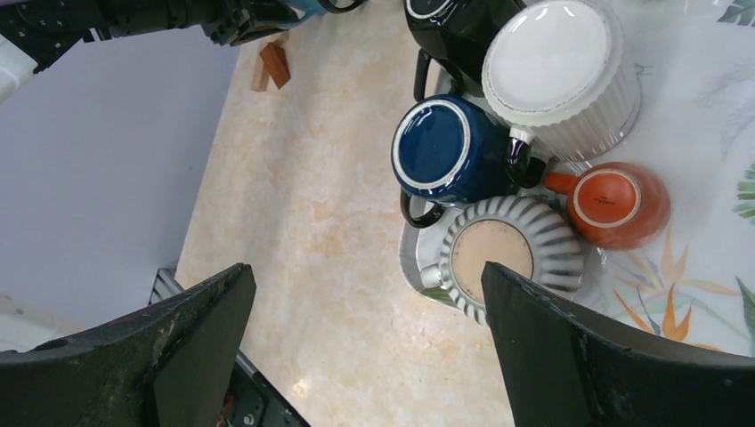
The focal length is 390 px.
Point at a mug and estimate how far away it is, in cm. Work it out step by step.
Position in the image: (617, 202)
Edge pixels: (569, 214), (668, 197)
Size in the image = √((668 - 569)² + (214 - 197)²) = 100 px
Physical size ≈ 6.5 cm
Depth = focal length × physical size / size in the image = 390 × 6.5 / 100 = 25.4 cm
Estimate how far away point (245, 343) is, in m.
0.560
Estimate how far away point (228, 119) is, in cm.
66.8
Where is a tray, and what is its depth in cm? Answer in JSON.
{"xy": [672, 286], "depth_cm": 26.2}
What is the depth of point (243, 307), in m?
0.136
